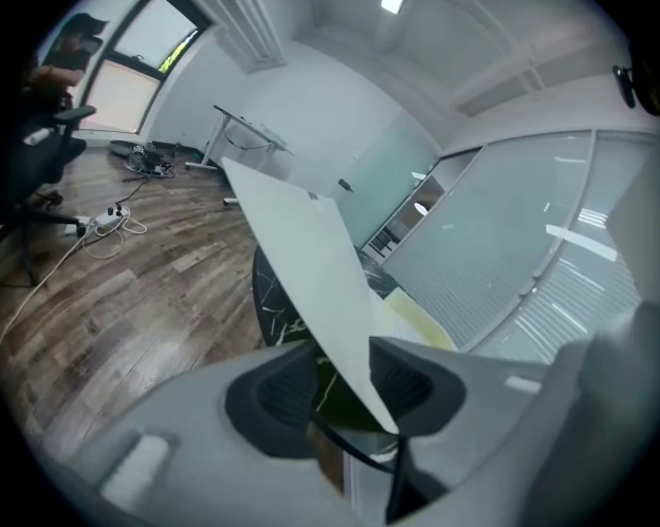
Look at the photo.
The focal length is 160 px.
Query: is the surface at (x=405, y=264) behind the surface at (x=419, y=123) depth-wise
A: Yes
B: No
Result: B: No
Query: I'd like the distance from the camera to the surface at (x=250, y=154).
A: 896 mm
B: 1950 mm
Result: B: 1950 mm
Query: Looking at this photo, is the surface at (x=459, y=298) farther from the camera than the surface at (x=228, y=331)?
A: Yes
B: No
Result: B: No
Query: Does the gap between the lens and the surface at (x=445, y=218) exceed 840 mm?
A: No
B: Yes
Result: B: Yes
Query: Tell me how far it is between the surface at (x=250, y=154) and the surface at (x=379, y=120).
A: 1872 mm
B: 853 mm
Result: A: 1872 mm
